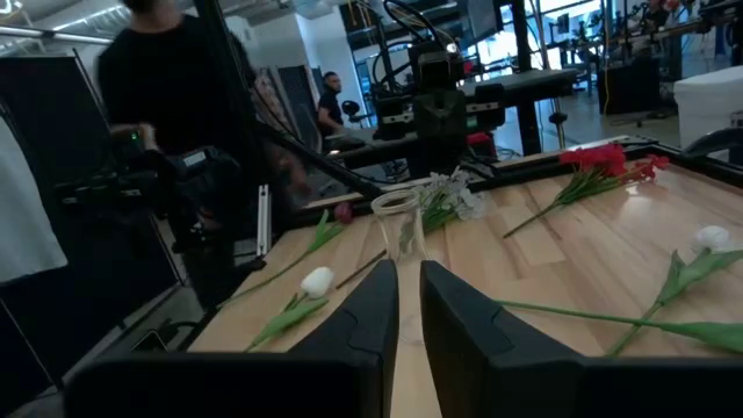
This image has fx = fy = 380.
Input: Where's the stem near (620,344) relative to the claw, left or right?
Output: right
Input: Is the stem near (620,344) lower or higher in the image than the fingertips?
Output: lower
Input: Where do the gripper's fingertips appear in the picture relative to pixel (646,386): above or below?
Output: above
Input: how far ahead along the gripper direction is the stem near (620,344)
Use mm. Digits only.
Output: 150
